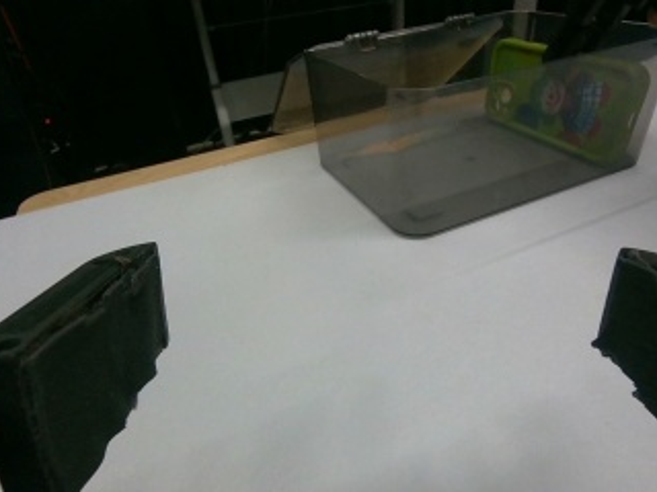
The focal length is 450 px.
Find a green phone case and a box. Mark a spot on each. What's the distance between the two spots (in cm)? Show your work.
Green phone case: at (569, 101), depth ≈ 29.0 cm
Box: at (467, 128), depth ≈ 26.5 cm
Gap in the image plane ≈ 7.8 cm
Depth gap = 29.0 − 26.5 = 2.5 cm
Total distance = √(gap in the image plane² + depth gap²) = √(7.8² + 2.5²) = 8.2 cm
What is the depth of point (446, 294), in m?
0.251
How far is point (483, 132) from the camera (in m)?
0.272
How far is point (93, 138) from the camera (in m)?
1.800
